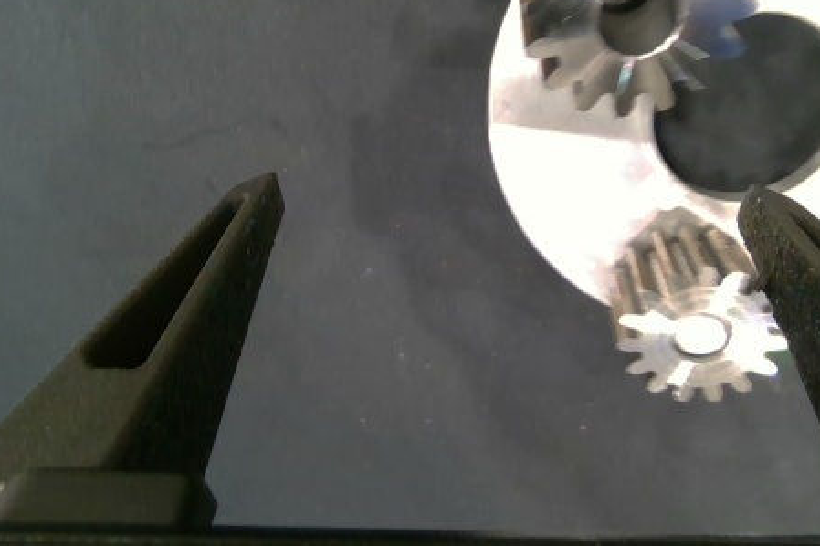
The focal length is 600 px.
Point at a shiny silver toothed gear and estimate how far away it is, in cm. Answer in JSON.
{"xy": [694, 324], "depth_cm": 15.1}
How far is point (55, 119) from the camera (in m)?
0.189
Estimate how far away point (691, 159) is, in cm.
16.7
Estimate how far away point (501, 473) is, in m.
0.224
